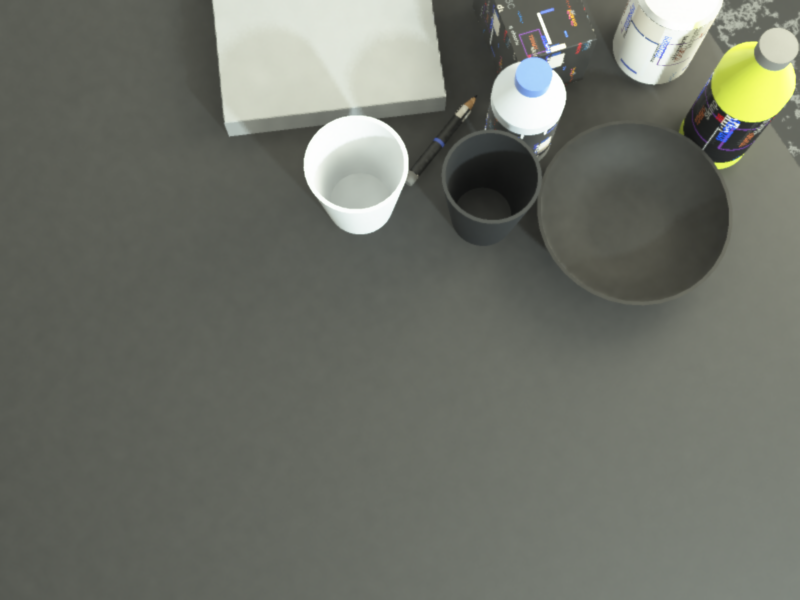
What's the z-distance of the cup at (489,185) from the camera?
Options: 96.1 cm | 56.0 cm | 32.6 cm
96.1 cm
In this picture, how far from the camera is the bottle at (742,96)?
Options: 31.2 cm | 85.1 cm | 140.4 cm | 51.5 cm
85.1 cm
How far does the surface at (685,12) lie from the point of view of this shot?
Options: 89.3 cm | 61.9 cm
89.3 cm
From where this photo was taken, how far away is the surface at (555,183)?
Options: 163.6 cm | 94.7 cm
94.7 cm
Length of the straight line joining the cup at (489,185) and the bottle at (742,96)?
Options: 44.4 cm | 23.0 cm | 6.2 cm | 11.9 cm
23.0 cm
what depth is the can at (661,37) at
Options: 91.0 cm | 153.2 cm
91.0 cm
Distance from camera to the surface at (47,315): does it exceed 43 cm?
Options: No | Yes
Yes
